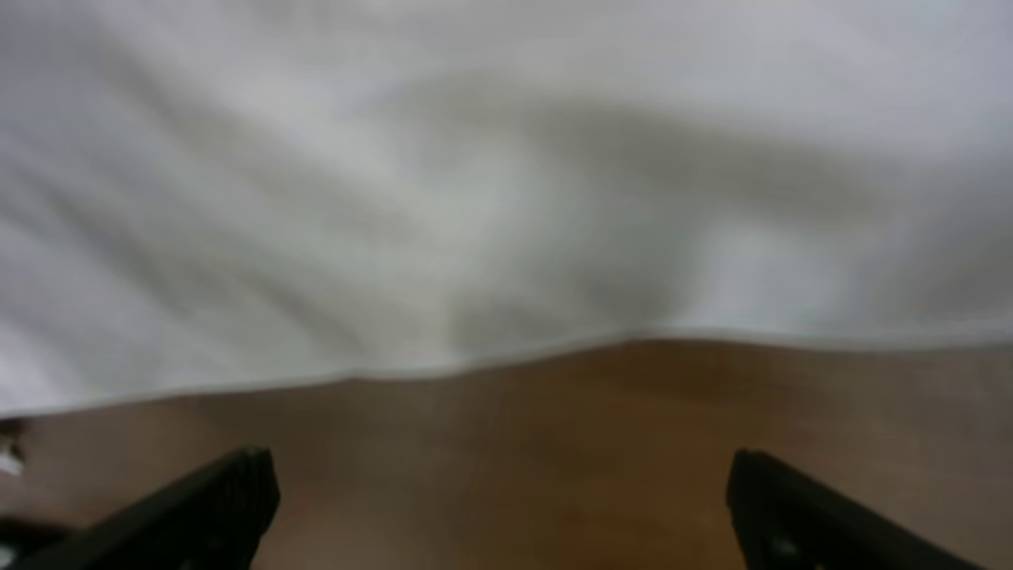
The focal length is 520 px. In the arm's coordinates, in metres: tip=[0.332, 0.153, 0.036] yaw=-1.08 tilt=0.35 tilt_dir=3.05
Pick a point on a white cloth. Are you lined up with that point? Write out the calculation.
White cloth: pixel (336, 189)
Where the gripper would land: (541, 291)
Gap right in the image ≈ -0.052 m
Gap up in the image ≈ 0.024 m
Image right, in the arm's axes = (cos(yaw), sin(yaw)) = (cos(-1.08), sin(-1.08)) = (0.471, -0.882)
Image up, in the arm's axes = (-sin(yaw), cos(yaw)) = (0.882, 0.471)
Move = gap right · image right + gap up · image up = -0.052 · (0.471, -0.882) + 0.024 · (0.882, 0.471) = (-0.003, 0.057) m
Target = tip + move = (0.332, 0.153) + (-0.003, 0.057) = (0.329, 0.210) m
Distance to move = √((-0.003)² + 0.057²) = 0.057 m
Lined up (within 0.02 m)? 0.057 ≥ 0.02, so no
